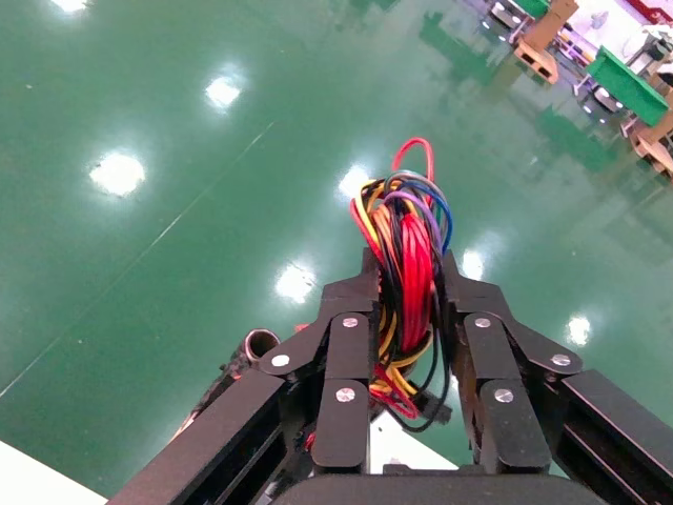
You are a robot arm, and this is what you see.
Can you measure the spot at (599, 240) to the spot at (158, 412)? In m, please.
About 2.912 metres apart.
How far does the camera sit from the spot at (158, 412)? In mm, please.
1124 millimetres or so.
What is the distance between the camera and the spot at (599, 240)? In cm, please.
Roughly 295.9 centimetres from the viewpoint.
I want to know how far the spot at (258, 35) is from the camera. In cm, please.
236.0 centimetres, roughly.
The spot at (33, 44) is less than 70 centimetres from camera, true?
No
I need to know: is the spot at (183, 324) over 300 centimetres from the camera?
No
